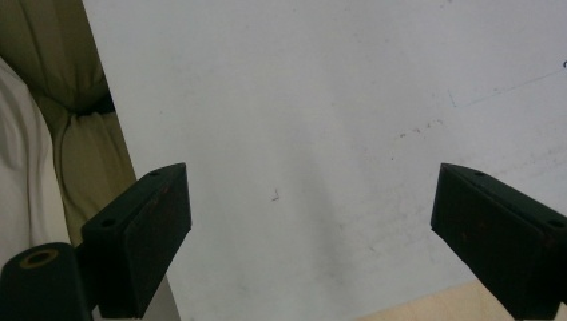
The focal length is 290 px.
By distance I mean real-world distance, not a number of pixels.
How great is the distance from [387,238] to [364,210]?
1.02 inches

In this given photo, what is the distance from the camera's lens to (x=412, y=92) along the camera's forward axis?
219 millimetres

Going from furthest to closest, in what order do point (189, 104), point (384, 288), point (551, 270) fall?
point (189, 104)
point (384, 288)
point (551, 270)

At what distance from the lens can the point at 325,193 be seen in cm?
21.8

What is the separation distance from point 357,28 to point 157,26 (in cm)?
16.1

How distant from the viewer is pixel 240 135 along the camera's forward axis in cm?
22.6

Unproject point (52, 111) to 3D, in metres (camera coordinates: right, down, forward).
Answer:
(-0.296, -0.062, 0.370)

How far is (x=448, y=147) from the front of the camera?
0.214 metres

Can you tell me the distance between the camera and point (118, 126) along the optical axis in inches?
14.88

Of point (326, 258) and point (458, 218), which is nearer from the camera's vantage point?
point (458, 218)

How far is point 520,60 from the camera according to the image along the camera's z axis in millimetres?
214

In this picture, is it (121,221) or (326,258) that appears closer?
(121,221)

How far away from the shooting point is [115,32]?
0.238 meters

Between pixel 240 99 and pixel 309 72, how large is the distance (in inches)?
2.28

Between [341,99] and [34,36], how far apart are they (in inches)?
15.70

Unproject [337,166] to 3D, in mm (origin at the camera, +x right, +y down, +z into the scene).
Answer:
(41, 5, 219)

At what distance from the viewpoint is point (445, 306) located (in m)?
0.206

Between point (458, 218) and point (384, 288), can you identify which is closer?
point (458, 218)

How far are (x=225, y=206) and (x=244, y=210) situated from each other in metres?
0.015

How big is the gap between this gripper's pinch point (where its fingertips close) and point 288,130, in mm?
115

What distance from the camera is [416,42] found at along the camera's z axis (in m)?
0.220

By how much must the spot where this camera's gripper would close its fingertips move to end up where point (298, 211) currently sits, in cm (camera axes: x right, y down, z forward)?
(0.3, 3.2, 10.6)

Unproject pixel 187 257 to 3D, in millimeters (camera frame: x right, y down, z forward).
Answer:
(-73, 75, 222)

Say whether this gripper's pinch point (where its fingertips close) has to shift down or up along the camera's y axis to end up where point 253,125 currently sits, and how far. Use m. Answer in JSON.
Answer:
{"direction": "up", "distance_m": 0.034}

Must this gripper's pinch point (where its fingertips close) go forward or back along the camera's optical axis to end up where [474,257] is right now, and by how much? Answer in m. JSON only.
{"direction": "back", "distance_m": 0.032}

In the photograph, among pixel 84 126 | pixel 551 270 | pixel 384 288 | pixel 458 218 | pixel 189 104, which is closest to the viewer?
pixel 551 270

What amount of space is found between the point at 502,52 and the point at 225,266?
0.263 m
